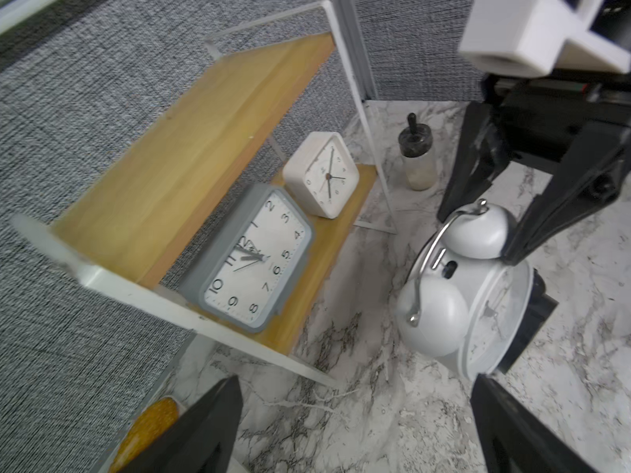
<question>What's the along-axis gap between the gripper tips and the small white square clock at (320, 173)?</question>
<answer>Close to 28.0 centimeters.</answer>
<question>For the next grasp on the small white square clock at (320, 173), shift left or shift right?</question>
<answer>The answer is left.</answer>
